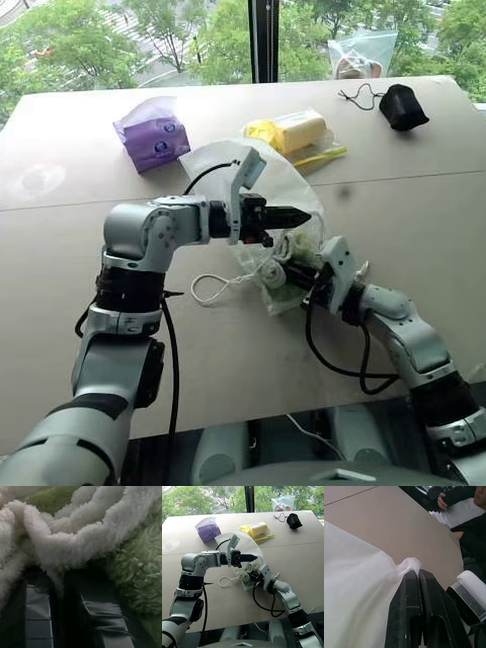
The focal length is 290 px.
> Please estimate how far the point at 114,547 lies from the fluffy sage-green towel at 100,522. Give it in cm.
Around 0.7 cm.
> Estimate the distance between the camera and the fluffy sage-green towel at 100,522. Give it in cm.
Around 7.4 cm.
> Find the depth of the point at 12,558. Give it in cm.
Around 7.9 cm.
> i need the depth for the point at 142,500
Give it in cm.
Around 7.3 cm.
> What's the camera's distance to the point at 100,525, in cm?
Around 7.3 cm.
> Could you work out the distance between the point at 149,509 and the point at 29,589, in cm?
Around 3.5 cm.
> Estimate depth: the point at 149,509. Give it in cm.
Around 7.5 cm.
> Guess how far the point at 29,589 is from the lens. Give it in cm.
Around 6.8 cm.
